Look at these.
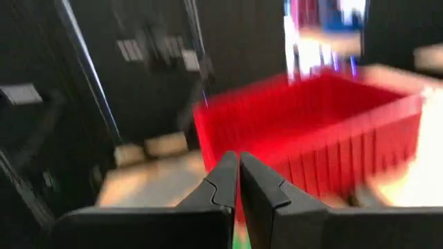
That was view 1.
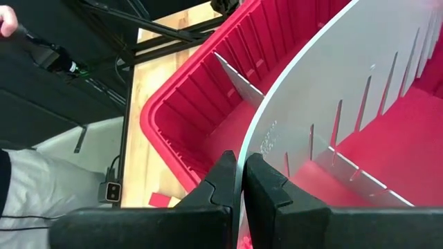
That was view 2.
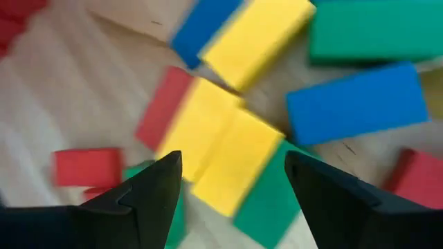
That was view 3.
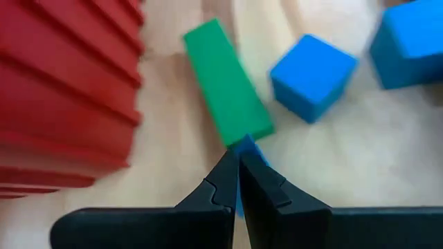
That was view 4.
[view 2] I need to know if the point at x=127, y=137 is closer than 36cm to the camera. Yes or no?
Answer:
no
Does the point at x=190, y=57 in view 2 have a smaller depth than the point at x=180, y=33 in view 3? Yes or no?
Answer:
no
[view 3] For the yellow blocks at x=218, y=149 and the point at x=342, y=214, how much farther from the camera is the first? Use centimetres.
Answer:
6.5cm
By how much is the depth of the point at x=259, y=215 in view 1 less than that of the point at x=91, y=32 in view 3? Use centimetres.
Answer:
11.7cm
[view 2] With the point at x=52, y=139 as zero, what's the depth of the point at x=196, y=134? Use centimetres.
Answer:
-146.6cm
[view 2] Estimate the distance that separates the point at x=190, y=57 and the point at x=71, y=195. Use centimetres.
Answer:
56.2cm
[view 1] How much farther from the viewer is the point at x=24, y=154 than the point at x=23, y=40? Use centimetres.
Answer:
12.1cm
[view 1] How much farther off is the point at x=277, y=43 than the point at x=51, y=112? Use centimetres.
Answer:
21.4cm
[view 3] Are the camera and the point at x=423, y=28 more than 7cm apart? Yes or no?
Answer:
yes
